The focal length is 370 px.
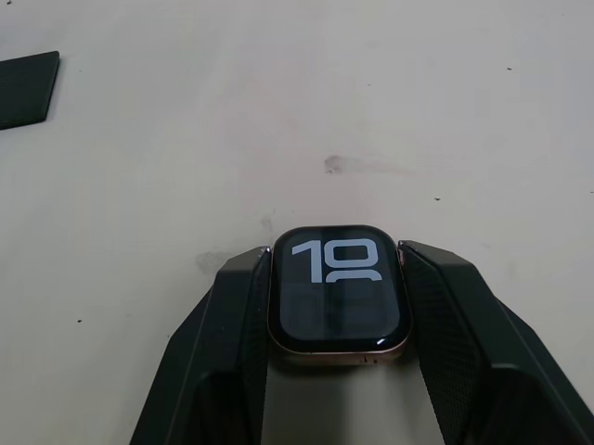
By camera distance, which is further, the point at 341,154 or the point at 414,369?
the point at 341,154

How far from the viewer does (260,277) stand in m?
0.083

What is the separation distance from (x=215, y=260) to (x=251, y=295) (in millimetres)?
37

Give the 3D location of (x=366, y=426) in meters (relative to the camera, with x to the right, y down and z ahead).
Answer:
(0.015, 0.048, 0.083)

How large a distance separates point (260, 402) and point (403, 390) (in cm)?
3.6

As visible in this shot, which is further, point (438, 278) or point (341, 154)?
point (341, 154)

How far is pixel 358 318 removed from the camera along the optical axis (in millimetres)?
87

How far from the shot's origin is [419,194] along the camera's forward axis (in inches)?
4.58

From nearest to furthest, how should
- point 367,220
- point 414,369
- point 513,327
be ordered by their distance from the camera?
point 513,327 < point 414,369 < point 367,220

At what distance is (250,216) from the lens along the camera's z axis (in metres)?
0.114

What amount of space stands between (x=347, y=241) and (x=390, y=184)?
3.2 cm

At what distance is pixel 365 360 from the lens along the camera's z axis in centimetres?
8.6

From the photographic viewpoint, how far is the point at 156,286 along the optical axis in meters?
0.102

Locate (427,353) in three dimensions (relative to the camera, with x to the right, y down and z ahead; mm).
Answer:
(28, 30, 80)

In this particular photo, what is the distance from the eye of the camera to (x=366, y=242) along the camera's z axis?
3.84 inches

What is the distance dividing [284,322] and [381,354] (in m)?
0.024

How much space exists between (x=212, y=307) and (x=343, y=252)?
1.60 inches

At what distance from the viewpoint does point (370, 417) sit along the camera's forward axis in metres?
0.084

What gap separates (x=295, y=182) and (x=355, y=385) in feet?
0.211

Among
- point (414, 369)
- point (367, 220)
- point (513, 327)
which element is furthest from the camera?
point (367, 220)

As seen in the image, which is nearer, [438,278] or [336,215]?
[438,278]

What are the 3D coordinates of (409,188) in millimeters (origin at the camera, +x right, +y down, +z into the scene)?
(36, -9, 118)

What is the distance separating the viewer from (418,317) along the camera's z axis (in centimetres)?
8.5
